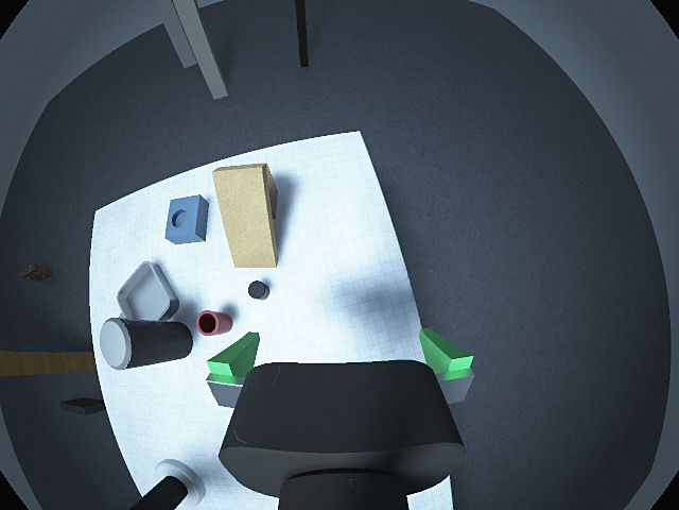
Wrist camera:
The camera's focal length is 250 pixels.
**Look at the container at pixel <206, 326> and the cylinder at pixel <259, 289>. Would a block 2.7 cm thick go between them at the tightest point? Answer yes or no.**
Yes

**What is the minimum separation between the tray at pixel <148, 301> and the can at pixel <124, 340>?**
Approximately 0.8 cm

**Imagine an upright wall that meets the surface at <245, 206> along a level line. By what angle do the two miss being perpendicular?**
Approximately 51°

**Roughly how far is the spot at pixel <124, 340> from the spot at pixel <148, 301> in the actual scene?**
Approximately 16.2 cm

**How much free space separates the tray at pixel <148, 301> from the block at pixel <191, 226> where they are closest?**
Approximately 4.4 cm

